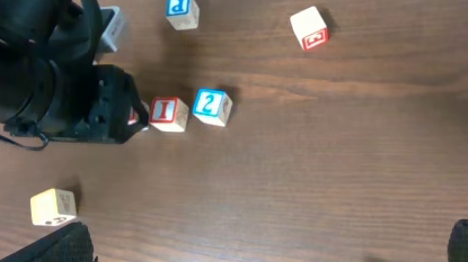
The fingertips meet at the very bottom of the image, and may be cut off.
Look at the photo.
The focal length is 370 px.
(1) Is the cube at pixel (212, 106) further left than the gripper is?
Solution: yep
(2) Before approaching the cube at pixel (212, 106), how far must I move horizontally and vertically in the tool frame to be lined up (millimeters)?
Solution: 56 to the left, then 77 down
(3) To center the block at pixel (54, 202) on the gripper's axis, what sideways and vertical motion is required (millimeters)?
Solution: 222 to the left, then 170 down
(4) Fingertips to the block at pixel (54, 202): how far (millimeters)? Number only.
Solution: 366
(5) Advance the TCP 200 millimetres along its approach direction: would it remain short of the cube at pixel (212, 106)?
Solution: yep
